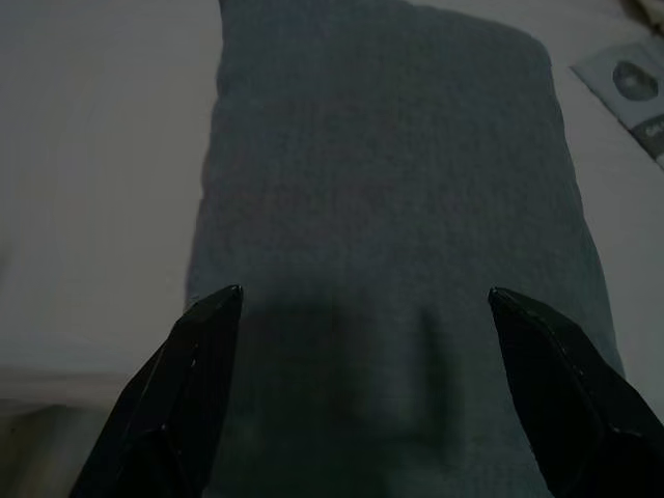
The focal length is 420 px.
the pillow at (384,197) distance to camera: 20.4 cm
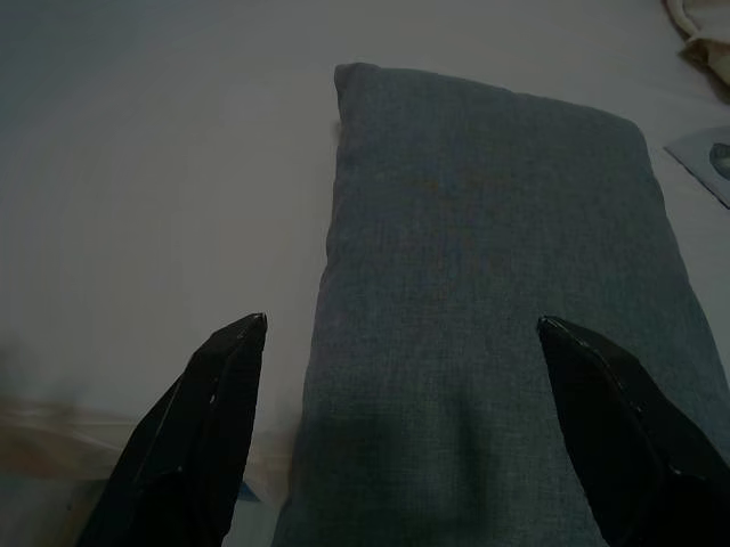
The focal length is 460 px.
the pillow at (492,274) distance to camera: 26.7 cm
